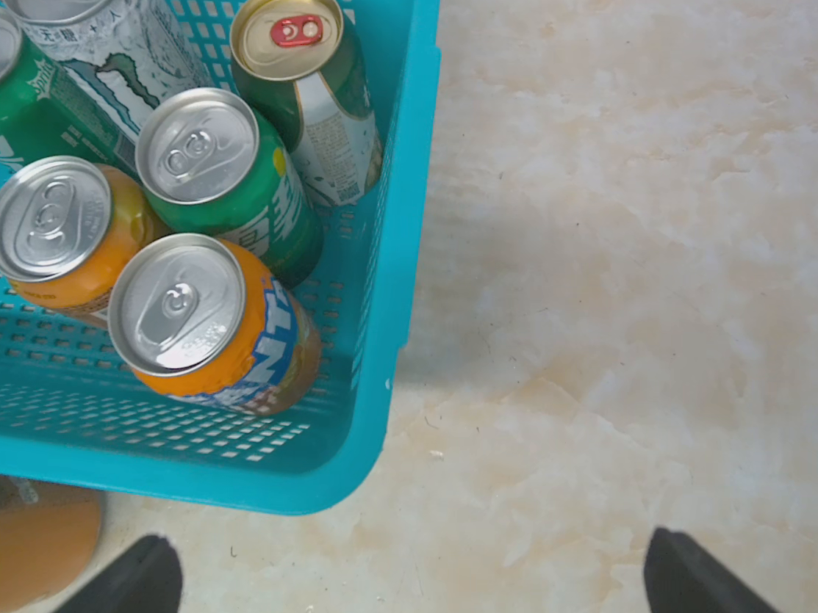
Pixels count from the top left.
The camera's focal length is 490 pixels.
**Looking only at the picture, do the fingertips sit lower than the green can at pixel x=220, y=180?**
yes

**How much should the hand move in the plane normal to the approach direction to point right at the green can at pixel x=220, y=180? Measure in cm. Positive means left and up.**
+8.3, +2.3

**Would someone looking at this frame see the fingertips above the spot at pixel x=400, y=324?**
no

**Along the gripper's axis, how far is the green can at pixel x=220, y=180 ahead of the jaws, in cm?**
13.5

